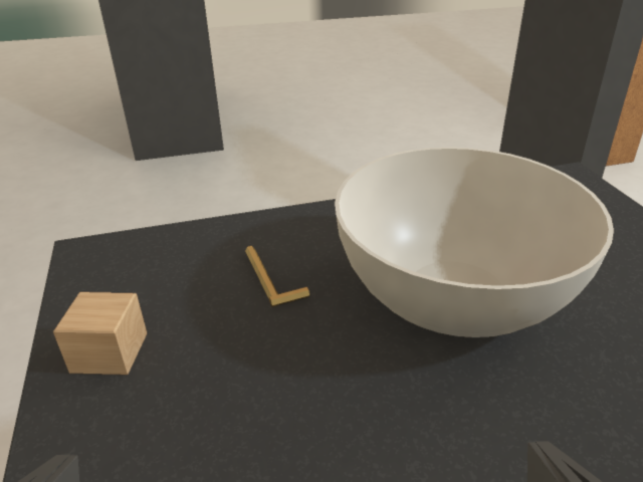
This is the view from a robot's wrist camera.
I need to know: is point (251, 203) over 10 ft from the camera? -> no
Let me know the depth of point (76, 220). -> Relative to the camera, point (76, 220) sits at a depth of 6.7 ft.
Which is farther away in this picture, the hex key seen at (268, 284) or the block seen at (101, 333)? -> Between the hex key seen at (268, 284) and the block seen at (101, 333), the object deeper in the scene is the hex key.
Pick the nearer of the bowl seen at (470, 238) and point (79, 226). -> In the depth comparison of the bowl seen at (470, 238) and point (79, 226), the closer one is the bowl seen at (470, 238).
Looking at this photo, what's the depth of point (129, 145)? -> The range from the camera to point (129, 145) is 8.4 ft.
Farther one, point (316, 125) or point (205, 178)? -> From the camera's viewpoint, the farther of point (316, 125) and point (205, 178) is point (316, 125).
